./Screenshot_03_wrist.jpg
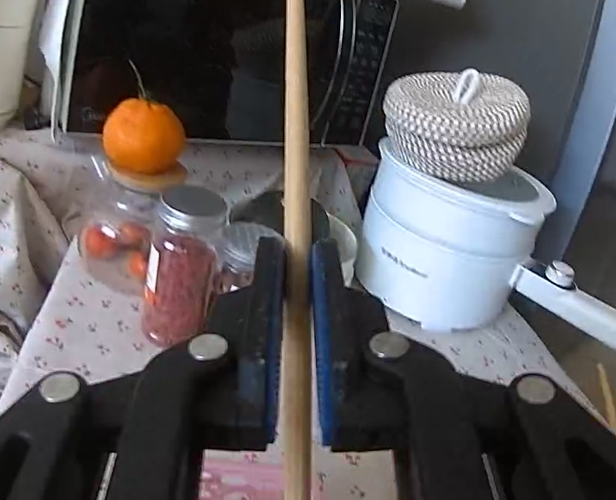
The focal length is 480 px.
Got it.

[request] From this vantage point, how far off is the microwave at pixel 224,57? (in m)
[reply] 0.546
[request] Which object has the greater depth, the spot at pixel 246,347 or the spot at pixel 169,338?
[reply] spot at pixel 169,338
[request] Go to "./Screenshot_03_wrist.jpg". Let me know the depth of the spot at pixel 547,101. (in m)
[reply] 0.639
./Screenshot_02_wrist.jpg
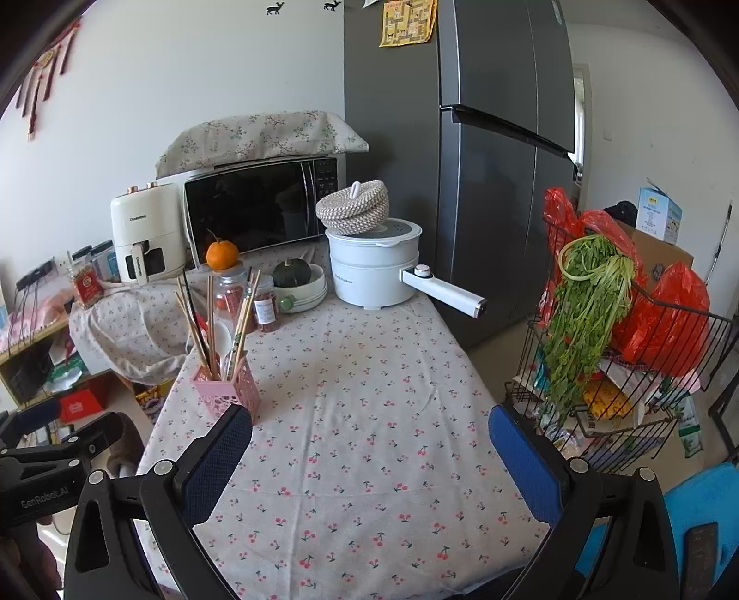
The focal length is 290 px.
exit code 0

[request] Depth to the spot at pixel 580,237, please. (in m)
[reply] 0.294
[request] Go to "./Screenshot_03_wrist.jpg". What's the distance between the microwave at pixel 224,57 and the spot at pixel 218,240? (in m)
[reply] 0.273
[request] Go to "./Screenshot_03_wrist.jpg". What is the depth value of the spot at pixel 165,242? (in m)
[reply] 0.381
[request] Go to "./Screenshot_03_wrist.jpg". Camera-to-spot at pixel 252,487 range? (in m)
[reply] 0.245
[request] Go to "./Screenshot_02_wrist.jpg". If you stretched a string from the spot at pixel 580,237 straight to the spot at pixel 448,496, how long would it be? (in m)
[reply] 0.380
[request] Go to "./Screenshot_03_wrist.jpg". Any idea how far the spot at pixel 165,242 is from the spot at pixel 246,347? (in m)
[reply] 0.317
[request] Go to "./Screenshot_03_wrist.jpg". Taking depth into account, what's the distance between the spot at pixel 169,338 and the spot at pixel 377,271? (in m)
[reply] 0.258
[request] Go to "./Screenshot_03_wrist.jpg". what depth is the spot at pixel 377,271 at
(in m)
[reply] 0.569
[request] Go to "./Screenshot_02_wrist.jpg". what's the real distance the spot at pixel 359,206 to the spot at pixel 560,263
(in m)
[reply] 0.429
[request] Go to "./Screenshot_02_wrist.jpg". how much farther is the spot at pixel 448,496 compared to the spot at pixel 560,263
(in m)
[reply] 0.054
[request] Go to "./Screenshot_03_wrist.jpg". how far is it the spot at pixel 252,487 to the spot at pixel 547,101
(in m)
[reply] 0.658
